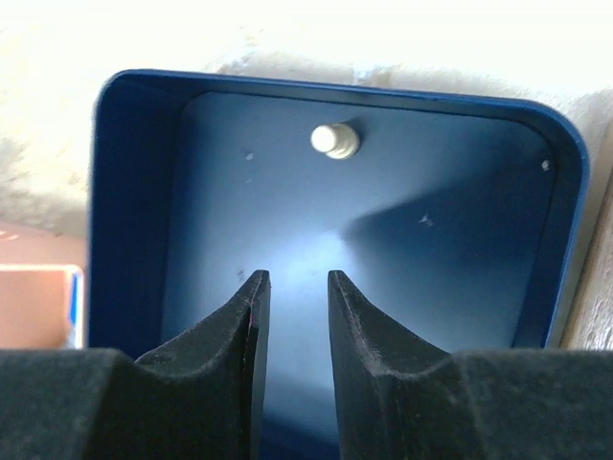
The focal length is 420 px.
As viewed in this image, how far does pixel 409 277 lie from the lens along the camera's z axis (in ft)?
0.625

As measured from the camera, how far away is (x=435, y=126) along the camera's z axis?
0.589 feet

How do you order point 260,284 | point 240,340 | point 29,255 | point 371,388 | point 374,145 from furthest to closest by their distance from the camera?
1. point 29,255
2. point 374,145
3. point 260,284
4. point 240,340
5. point 371,388

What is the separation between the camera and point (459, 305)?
18.3 centimetres

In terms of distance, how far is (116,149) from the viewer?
0.181 meters

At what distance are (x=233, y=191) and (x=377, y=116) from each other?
8.3cm

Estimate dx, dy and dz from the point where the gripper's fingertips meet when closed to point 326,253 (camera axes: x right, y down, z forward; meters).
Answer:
(0.013, -0.006, 0.055)

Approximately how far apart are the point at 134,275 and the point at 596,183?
20.5cm

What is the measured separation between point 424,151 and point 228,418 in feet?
0.484

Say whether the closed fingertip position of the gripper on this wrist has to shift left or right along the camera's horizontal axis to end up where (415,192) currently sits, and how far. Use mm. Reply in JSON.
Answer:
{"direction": "right", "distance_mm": 51}

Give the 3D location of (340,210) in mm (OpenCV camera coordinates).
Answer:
(16, -9, 199)

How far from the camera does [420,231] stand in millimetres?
186

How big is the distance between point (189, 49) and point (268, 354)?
0.553ft

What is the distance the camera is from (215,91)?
0.210m

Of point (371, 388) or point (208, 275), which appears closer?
point (371, 388)

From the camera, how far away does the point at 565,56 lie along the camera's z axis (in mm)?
161

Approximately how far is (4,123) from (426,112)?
27.9cm

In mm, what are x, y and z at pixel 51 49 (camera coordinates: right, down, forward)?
(-160, -113, 258)

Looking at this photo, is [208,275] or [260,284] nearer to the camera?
[260,284]

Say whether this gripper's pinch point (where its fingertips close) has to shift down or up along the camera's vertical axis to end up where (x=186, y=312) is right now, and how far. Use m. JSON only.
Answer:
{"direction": "down", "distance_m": 0.030}

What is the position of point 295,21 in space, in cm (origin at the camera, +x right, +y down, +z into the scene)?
(-0.5, -9.9, 19.9)

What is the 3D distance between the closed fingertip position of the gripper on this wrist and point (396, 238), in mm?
62

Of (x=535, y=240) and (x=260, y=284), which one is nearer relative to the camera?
(x=260, y=284)

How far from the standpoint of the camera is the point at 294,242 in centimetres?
21.0

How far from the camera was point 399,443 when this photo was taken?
0.176ft

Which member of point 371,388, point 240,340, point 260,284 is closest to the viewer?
point 371,388
